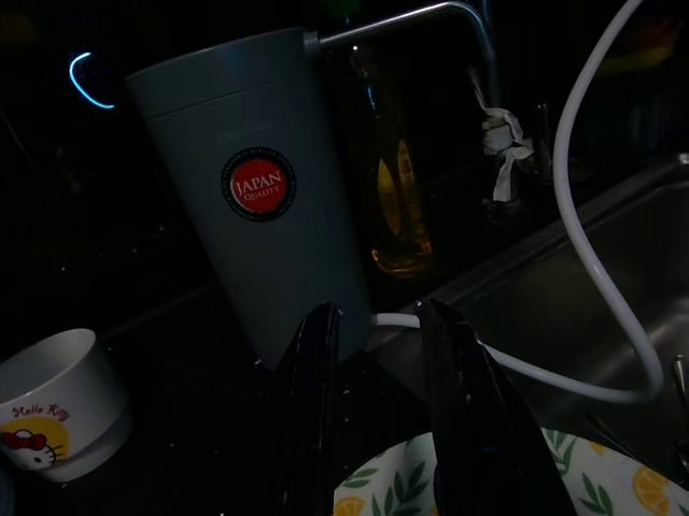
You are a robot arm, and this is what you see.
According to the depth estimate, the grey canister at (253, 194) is 26.8 cm from the camera.
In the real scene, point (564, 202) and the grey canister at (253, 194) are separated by 22.3 cm, point to point.
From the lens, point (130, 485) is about 28.6 cm away.
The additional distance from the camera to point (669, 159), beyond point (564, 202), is 24.3 cm.
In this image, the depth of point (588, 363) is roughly 53.2 cm.
